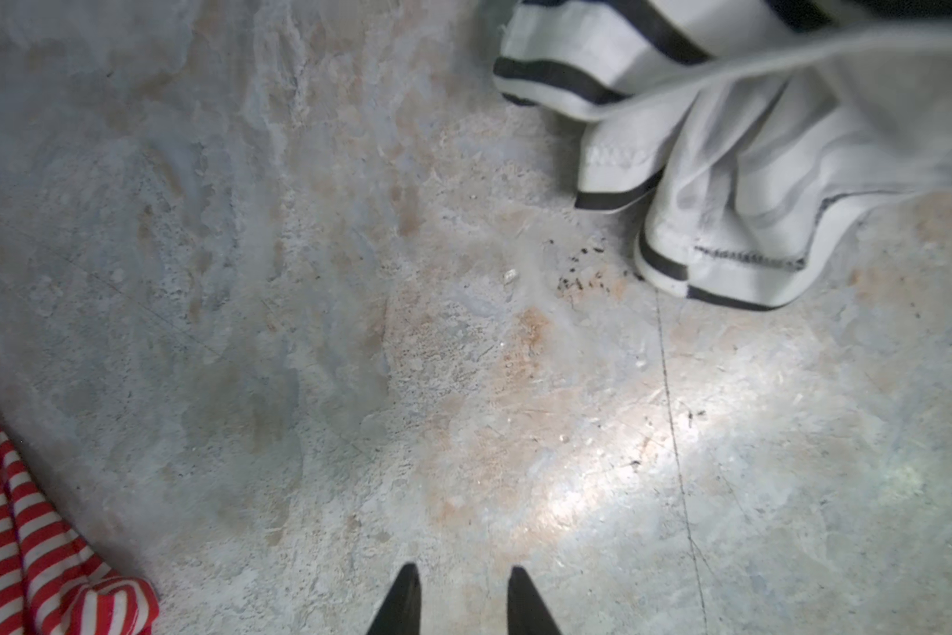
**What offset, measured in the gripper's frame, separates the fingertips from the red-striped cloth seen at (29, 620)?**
left by 6.2 inches / down by 2.2 inches / forward by 1.1 inches

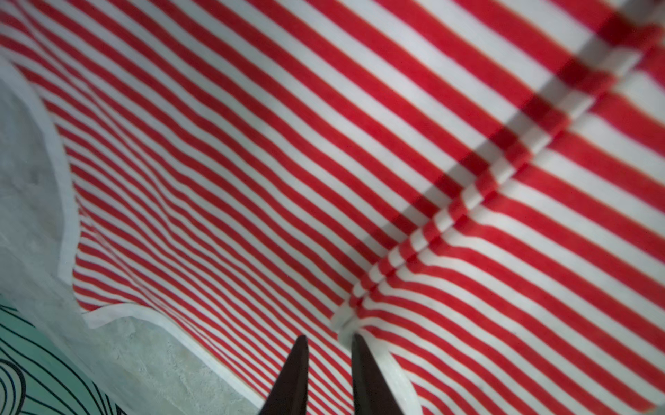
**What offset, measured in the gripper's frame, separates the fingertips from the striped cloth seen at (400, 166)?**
right by 1.0 inches / up by 2.6 inches / forward by 0.6 inches

